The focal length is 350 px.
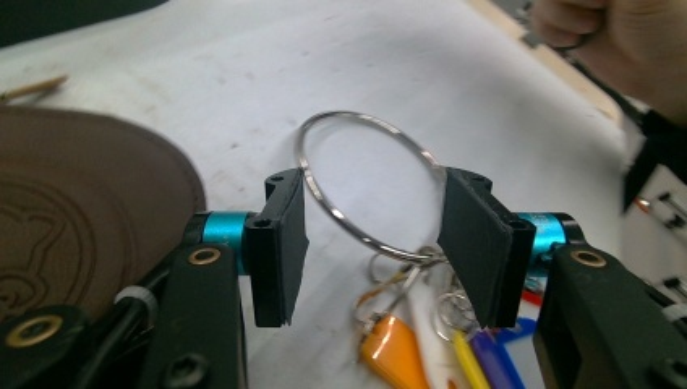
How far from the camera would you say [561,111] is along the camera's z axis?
294 mm

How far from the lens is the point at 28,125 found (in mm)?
92

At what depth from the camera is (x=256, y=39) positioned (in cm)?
19.0

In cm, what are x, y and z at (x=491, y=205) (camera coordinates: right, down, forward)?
(3.5, 0.2, 8.3)

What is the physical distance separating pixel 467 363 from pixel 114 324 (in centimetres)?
11.3

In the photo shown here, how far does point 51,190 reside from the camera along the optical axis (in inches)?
3.52

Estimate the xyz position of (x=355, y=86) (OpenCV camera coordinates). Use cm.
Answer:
(0.7, -6.2, 20.1)

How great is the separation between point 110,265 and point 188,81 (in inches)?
3.82

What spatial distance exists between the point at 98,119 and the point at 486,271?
0.109 metres

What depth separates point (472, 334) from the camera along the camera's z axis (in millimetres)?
135

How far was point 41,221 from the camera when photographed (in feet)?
0.285

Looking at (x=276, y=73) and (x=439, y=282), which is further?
(x=276, y=73)

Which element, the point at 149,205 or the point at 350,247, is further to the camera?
the point at 350,247

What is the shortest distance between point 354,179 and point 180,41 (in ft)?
0.348

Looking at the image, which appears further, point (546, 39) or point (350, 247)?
point (546, 39)

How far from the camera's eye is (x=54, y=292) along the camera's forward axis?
82 mm

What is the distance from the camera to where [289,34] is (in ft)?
0.665
